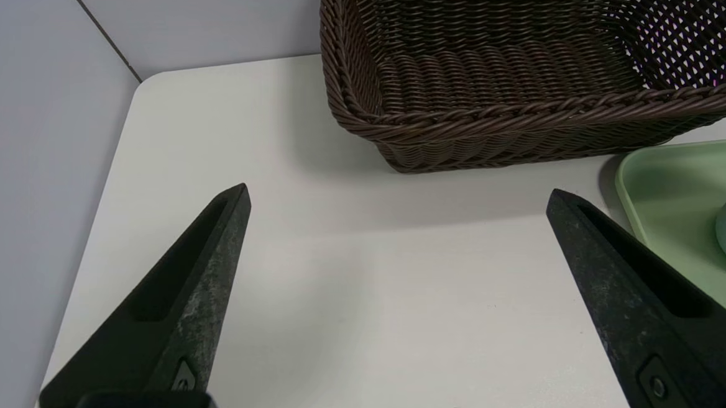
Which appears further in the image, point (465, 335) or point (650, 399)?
point (465, 335)

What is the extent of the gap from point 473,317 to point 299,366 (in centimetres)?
12.2

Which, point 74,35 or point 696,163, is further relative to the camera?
point 74,35

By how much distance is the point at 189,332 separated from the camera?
0.076m

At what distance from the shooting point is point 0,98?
27.2 cm

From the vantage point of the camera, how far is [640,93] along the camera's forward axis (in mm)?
229

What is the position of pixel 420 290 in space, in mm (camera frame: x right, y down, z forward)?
(41, 62, 286)

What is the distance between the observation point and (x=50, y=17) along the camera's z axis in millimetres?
323

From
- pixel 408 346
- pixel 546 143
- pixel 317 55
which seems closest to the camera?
pixel 408 346

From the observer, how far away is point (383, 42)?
378 mm

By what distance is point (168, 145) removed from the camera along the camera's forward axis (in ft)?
1.238

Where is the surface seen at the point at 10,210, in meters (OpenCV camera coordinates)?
(-0.240, 0.004, 0.271)

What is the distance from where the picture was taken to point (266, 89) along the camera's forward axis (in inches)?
15.82

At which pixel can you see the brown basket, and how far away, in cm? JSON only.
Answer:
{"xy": [467, 120], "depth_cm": 22.9}

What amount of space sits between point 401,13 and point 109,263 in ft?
1.077

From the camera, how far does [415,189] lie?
328 mm

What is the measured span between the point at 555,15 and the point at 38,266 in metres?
0.475

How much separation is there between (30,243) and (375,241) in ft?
0.817
